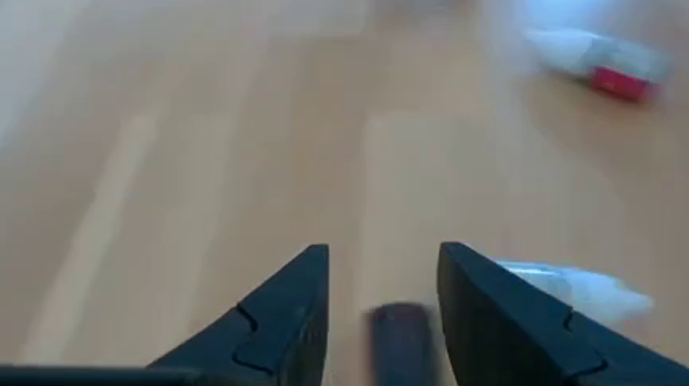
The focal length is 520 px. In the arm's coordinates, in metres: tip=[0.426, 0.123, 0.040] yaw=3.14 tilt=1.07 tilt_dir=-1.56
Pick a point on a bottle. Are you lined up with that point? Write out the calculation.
Bottle: pixel (401, 366)
Where the gripper would land, going straight down: (365, 332)
Gap right in the picture ~ 0.008 m
Gap up in the picture ~ -0.011 m
Picture right, in the arm's axes = (cos(yaw), sin(yaw)) = (cos(3.14), sin(3.14)) = (-1.000, 0.002)
Picture up, in the arm's axes = (-sin(yaw), cos(yaw)) = (-0.002, -1.000)
Move = gap right * picture right + gap up * picture up = 0.008 * (-1.000, 0.002) + (-0.011) * (-0.002, -1.000) = (-0.008, 0.011) m
Goal = tip + move = (0.426, 0.123) + (-0.008, 0.011) = (0.418, 0.134) m
Distance to move = sqrt((-0.008)**2 + 0.011**2) = 0.014 m
Lined up (within 0.02 m)? 0.014 < 0.02, so yes
